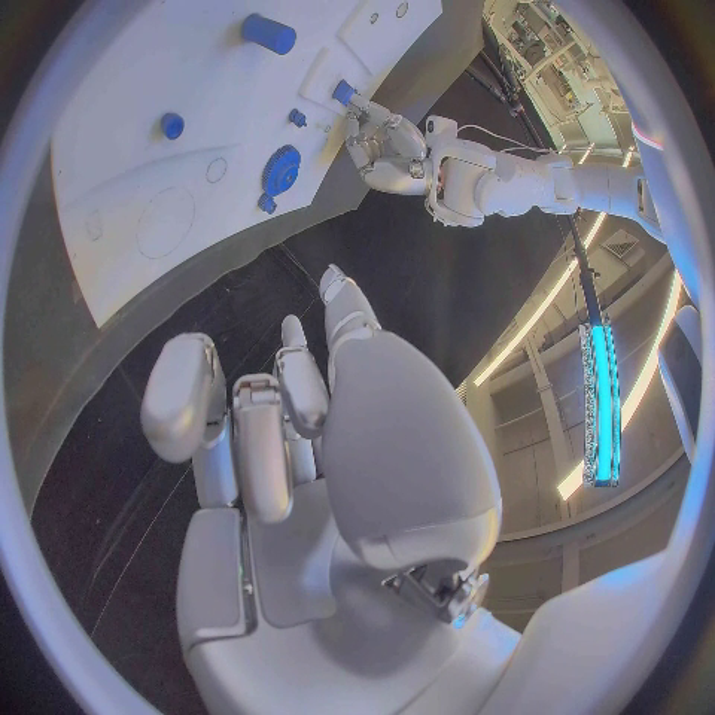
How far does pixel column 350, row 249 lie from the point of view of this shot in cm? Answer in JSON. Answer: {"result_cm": 89.0}
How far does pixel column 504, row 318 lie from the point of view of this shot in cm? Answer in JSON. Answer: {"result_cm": 93.8}
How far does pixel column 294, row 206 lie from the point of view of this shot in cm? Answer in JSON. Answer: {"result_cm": 33.6}
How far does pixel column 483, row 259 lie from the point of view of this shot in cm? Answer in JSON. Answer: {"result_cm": 80.6}
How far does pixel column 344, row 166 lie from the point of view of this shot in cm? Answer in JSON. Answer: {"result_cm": 37.9}
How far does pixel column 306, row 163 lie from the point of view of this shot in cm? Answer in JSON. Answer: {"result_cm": 25.9}
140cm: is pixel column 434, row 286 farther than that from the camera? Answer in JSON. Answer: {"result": false}
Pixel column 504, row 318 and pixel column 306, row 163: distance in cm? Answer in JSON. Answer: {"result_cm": 116.3}
